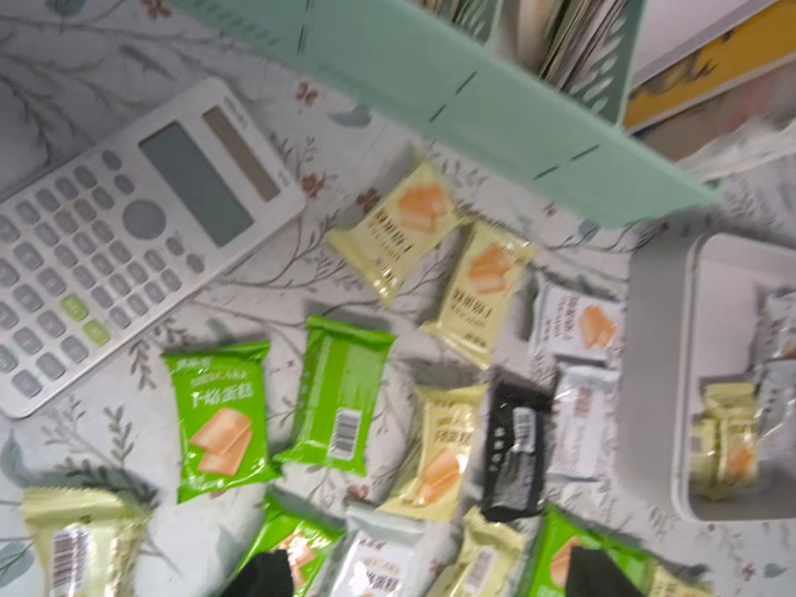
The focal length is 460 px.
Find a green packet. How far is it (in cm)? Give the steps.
Pixel: (348, 350)
Opposite edges: (299, 389), (375, 407)
Size in pixels = sqrt((375 - 299)^2 + (407 - 389)^2) = 78 px
Actual size: about 4.4 cm
Distance = focal length * actual size / size in pixels = 460 * 4.4 / 78 = 25.9 cm
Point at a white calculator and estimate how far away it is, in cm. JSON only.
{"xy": [61, 270], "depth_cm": 21.3}
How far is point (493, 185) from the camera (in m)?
0.32
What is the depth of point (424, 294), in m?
0.30
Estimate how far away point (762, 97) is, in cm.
22.8
